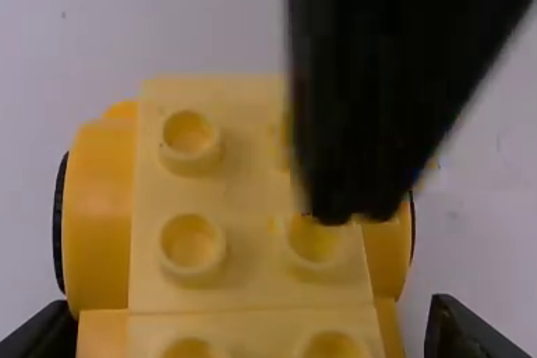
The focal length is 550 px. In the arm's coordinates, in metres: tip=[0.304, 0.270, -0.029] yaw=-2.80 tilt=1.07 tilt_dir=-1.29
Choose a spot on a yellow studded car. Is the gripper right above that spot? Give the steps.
Yellow studded car: pixel (248, 270)
Going straight down, the gripper lands at: (251, 330)
Offset right in the image ≈ -0.004 m
Offset up in the image ≈ -0.002 m
Image right, in the arm's axes = (cos(yaw), sin(yaw)) = (cos(-2.80), sin(-2.80)) = (-0.942, -0.335)
Image up, in the arm's axes = (-sin(yaw), cos(yaw)) = (0.335, -0.942)
Move = offset right × image right + offset up × image up = -0.004 × (-0.942, -0.335) + (-0.002) × (0.335, -0.942) = (0.003, 0.003) m
New position = tip + move = (0.304, 0.270) + (0.003, 0.003) = (0.307, 0.273) m
Distance to move = √(0.003² + 0.003²) = 0.004 m
Lined up (within 0.02 m)? 0.004 < 0.02, so yes
